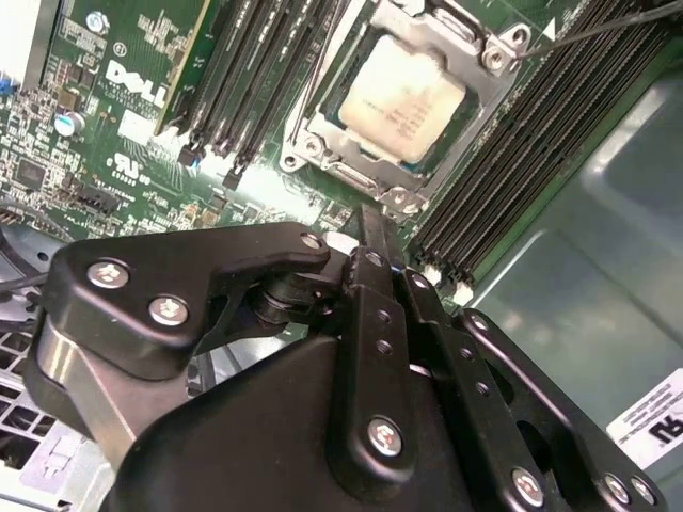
Could you tell me whether the cpu would fit into a gap 4 inches wide?
1. No 2. Yes
2. Yes
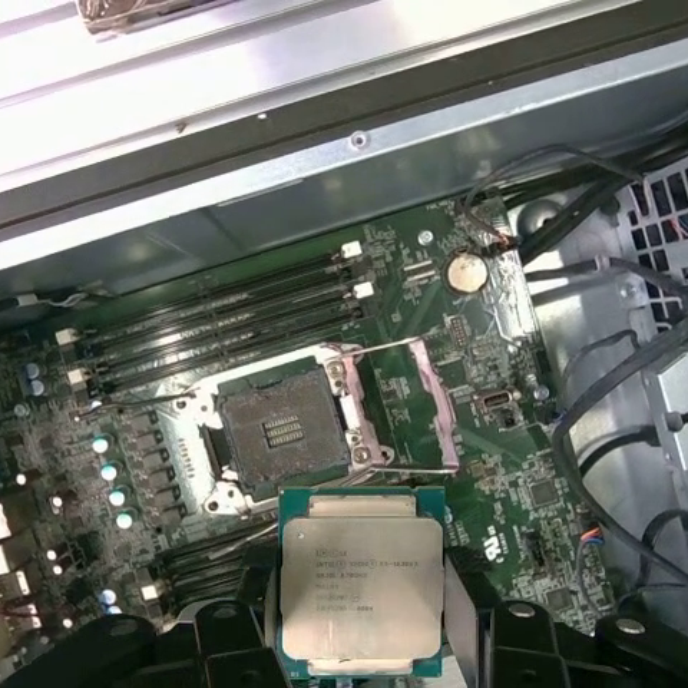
Could you tell me whether the dark socket would fit into a gap 4 inches wide?
1. No 2. Yes
2. Yes
